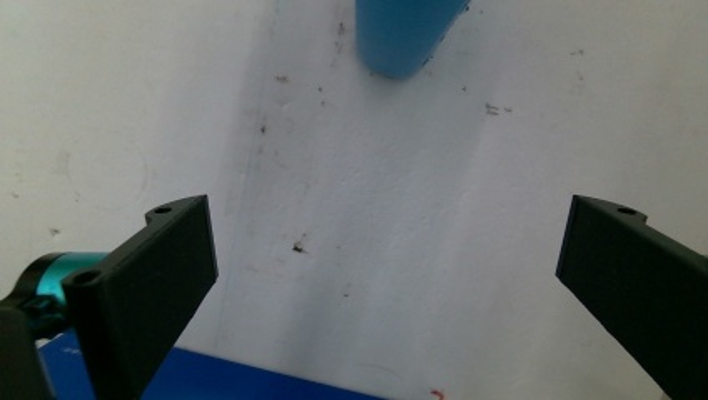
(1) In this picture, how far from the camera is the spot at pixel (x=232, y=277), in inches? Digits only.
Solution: 9.1
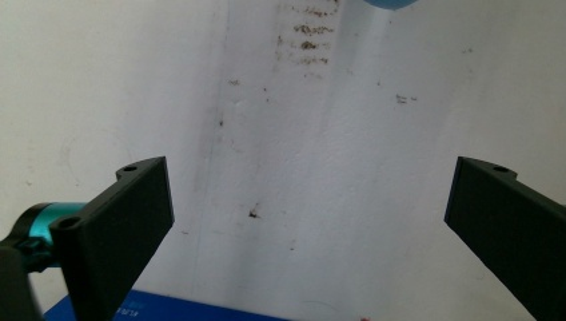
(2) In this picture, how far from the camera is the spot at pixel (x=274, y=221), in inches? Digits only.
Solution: 9.2
